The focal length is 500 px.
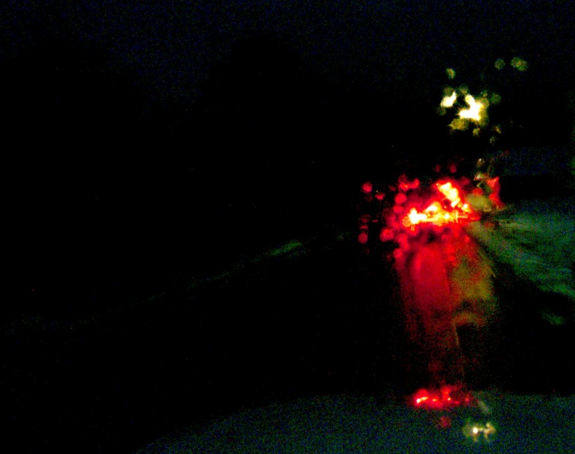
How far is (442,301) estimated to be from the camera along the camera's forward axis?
7.48 metres

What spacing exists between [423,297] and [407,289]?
71 cm

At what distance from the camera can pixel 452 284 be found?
29.2ft

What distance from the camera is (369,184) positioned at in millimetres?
73088

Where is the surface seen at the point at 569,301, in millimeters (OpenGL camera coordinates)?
(4341, -1179, -7044)

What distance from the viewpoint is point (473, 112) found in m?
24.7

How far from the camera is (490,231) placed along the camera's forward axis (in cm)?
2046

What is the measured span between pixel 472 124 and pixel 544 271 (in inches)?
664

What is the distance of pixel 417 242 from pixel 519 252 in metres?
8.19

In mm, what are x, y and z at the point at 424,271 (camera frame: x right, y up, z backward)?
(3033, -1000, -10848)

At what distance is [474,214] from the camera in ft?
82.8

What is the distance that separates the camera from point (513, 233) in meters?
19.8

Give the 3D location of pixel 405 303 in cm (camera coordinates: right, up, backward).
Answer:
(177, -116, -744)

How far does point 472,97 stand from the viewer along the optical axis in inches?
969

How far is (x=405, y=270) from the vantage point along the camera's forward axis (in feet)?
36.5
